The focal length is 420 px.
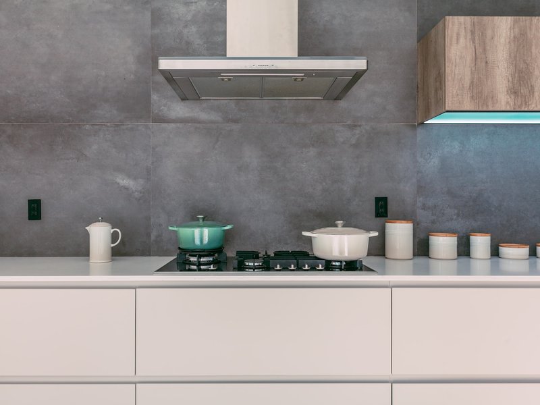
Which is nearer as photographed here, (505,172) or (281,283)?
(281,283)

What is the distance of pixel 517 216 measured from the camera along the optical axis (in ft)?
7.72

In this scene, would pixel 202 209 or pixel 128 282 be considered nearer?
pixel 128 282

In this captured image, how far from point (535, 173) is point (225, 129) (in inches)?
69.3

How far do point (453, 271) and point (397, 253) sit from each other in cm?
37

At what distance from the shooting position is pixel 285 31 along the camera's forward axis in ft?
6.46

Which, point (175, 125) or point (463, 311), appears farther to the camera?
point (175, 125)

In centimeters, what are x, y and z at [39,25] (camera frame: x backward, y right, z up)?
(-229, -126, 97)

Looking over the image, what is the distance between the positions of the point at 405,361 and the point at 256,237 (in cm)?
100

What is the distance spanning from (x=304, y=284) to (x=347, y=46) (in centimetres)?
139

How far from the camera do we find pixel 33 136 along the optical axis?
231cm

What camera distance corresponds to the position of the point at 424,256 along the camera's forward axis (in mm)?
2281

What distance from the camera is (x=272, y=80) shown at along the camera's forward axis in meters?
1.96

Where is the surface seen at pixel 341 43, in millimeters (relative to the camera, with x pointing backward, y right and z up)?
(-2326, 395, 883)

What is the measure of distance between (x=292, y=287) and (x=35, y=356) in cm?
107

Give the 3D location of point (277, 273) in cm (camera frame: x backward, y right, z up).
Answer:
(-171, 3, -29)

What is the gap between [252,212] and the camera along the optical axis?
233 centimetres

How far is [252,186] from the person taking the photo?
2334 millimetres

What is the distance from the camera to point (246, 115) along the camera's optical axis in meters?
2.33

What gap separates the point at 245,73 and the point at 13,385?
5.24ft

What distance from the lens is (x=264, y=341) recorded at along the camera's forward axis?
1.68m
